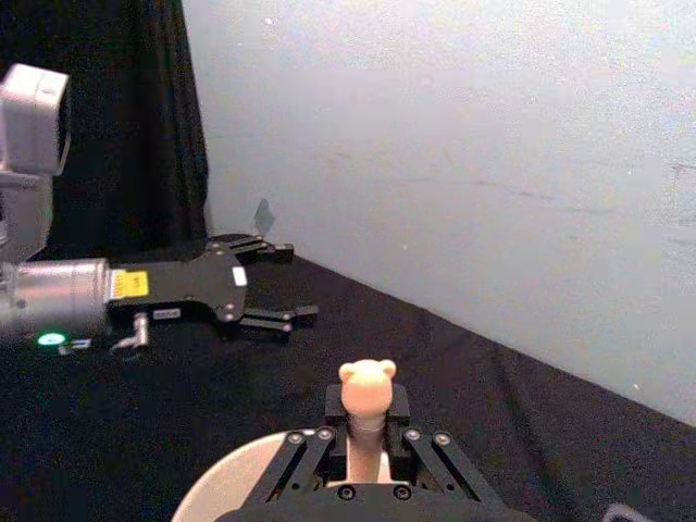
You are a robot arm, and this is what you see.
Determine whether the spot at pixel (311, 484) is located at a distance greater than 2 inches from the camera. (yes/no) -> yes
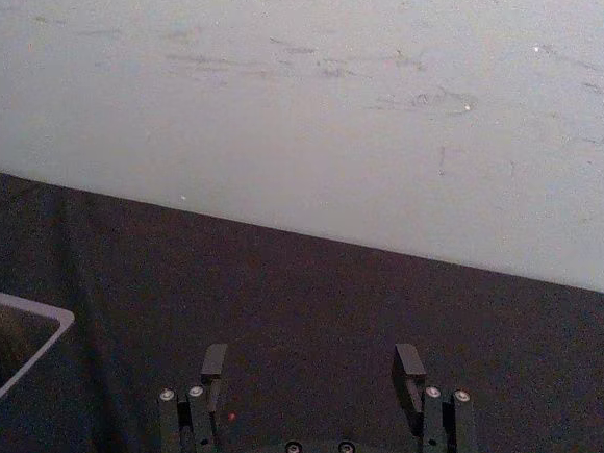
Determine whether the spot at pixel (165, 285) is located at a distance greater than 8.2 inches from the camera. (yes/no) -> yes
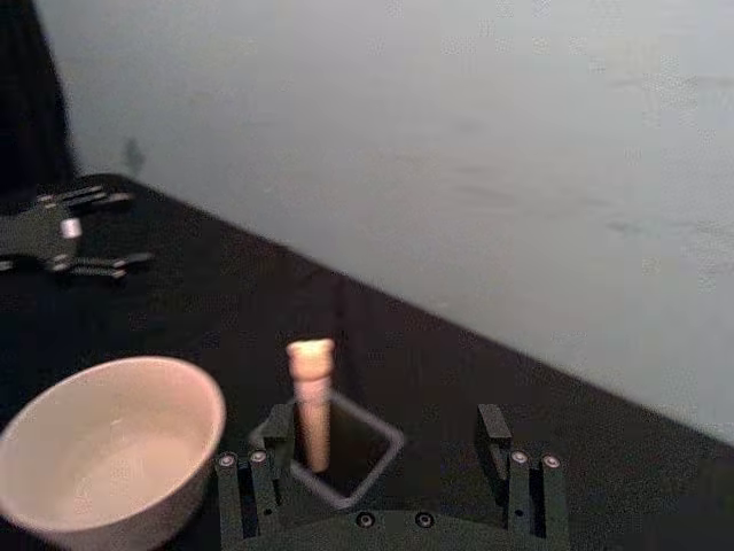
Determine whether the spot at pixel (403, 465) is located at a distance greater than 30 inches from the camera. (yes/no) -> no
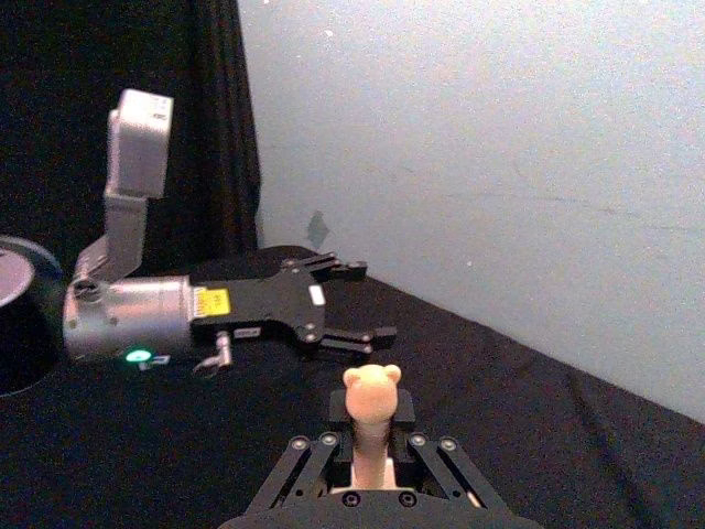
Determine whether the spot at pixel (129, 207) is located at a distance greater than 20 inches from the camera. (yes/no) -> no
